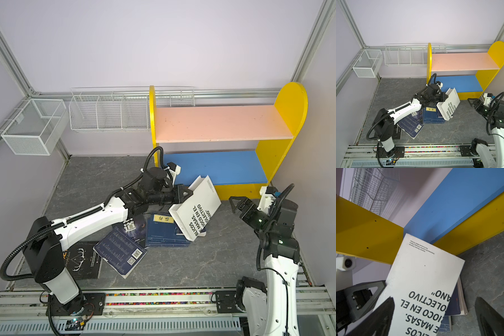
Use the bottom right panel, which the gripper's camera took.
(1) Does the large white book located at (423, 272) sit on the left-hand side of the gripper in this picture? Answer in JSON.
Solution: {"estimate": true}
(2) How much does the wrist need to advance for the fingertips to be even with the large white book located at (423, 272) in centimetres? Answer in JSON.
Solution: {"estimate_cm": 11.4}
